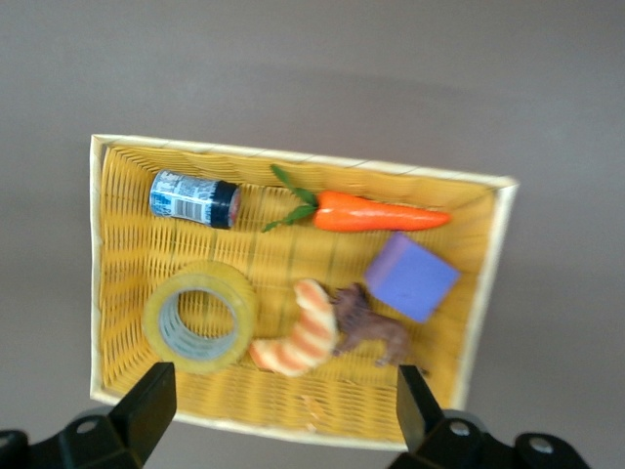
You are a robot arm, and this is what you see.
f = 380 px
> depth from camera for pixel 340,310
The estimated depth of pixel 340,310 from the camera is 40.3 centimetres.
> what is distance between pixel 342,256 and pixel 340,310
Going straight from pixel 342,256 to pixel 340,310 covers 5.9 centimetres.
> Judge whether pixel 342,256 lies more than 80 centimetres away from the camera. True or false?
False.
